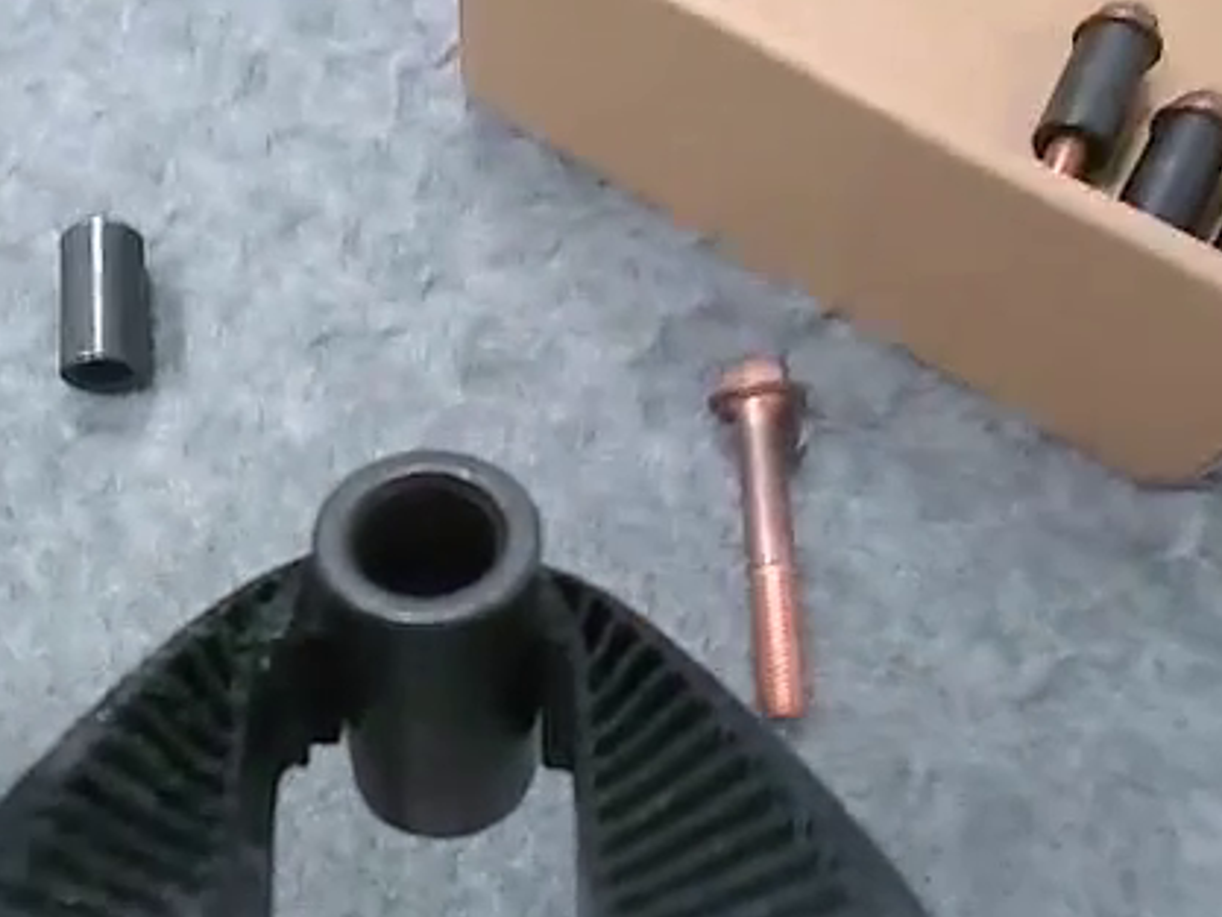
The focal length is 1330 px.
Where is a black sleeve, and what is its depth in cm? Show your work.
Location: (432, 628)
Endpoints: (331, 651), (539, 637)
Size in the image = √((539 − 331)² + (651 − 637)²) = 208 px
Actual size ≈ 1.9 cm
Depth = focal length × actual size / size in the image = 1330 × 1.9 / 208 = 12.1 cm
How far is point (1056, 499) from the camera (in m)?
0.27
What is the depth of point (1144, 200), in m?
0.29
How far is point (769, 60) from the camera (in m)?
0.24
